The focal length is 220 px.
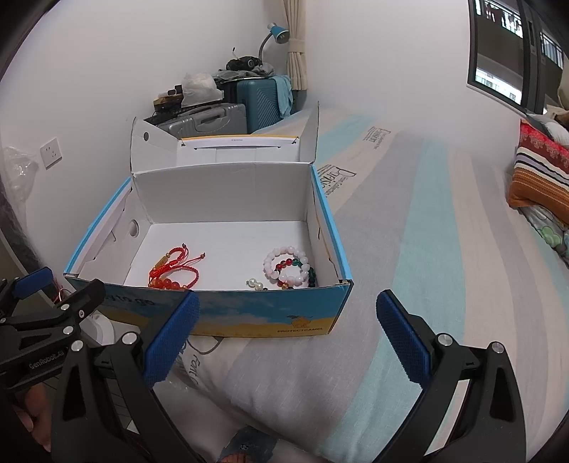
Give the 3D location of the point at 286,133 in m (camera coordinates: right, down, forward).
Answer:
(-0.016, -0.417, 0.862)

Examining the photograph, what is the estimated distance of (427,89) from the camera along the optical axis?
830 millimetres

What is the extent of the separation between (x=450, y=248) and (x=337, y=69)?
3.894ft

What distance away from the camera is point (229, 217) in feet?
1.329

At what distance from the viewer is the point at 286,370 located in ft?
0.731

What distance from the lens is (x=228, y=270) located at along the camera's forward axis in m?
0.325

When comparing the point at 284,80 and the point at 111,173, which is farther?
the point at 284,80

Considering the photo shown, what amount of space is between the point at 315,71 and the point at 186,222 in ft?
4.086

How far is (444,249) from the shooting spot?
14.94 inches

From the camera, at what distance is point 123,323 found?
245 millimetres

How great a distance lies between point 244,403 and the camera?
19.8 cm

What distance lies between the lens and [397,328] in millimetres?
84

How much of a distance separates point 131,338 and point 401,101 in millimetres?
1362

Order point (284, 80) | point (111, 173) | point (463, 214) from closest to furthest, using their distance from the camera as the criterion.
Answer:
point (463, 214), point (111, 173), point (284, 80)

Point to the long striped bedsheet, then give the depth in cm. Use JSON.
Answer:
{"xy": [427, 249], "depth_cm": 37.8}

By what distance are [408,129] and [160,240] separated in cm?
127.7

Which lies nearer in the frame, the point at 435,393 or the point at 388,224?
the point at 435,393

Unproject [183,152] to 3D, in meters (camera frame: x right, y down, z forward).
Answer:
(-0.300, -0.224, 0.533)
